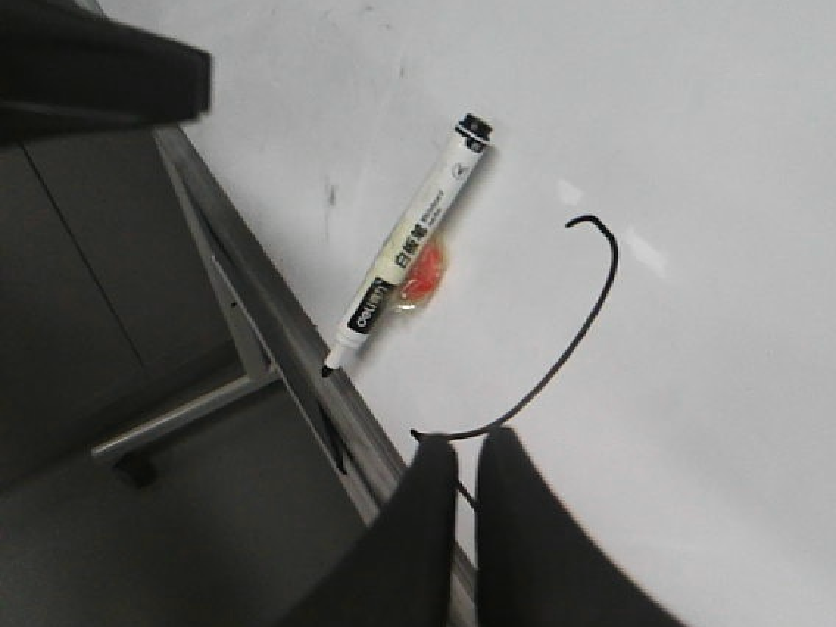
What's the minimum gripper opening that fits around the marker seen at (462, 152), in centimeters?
1.5 centimeters
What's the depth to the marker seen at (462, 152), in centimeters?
29.6 centimeters
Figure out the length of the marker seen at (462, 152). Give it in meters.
0.137 meters
